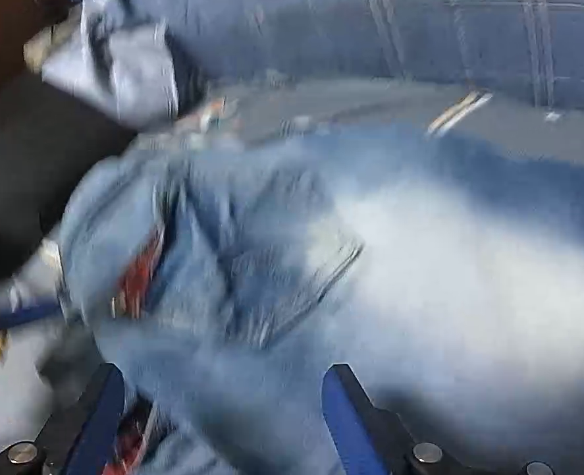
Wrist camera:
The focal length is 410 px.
### camera to the surface at column 492, row 70 longer than camera to the surface at column 8, row 33?
A. Yes
B. No
B. No

### What distance separates the surface at column 443, row 51 from the camera?
A. 589 millimeters
B. 347 millimeters
B. 347 millimeters

### Which lies at the greater depth: the surface at column 493, row 74 or the surface at column 27, row 6?
A. the surface at column 27, row 6
B. the surface at column 493, row 74
A. the surface at column 27, row 6

### When you look at this photo, can you tell me which of the two, the surface at column 495, row 81 or the surface at column 327, row 87, is positioned farther away from the camera that took it?
A. the surface at column 495, row 81
B. the surface at column 327, row 87
B. the surface at column 327, row 87

### Give an estimate of the distance between the surface at column 27, row 6 and the surface at column 8, row 33.
A. 61 millimeters
B. 112 millimeters
A. 61 millimeters

